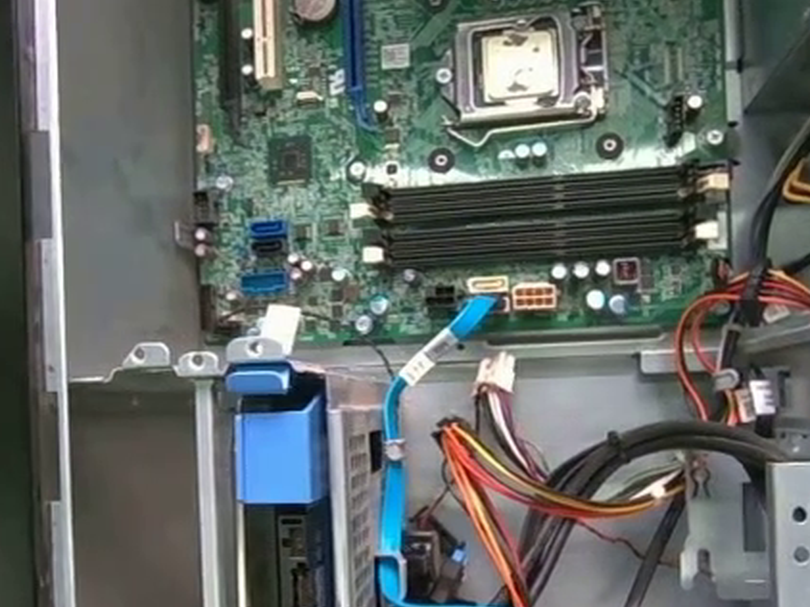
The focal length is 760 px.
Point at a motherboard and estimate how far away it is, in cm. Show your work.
Pixel: (444, 118)
Endpoints: (198, 136), (728, 136)
Span in the image = 728 - 198 = 530 px
True span ≈ 25.0 cm
Depth = focal length * true span / span in the image = 760 * 25.0 / 530 = 35.8 cm
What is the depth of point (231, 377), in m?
0.22
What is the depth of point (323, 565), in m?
0.23
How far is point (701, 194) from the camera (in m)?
0.33
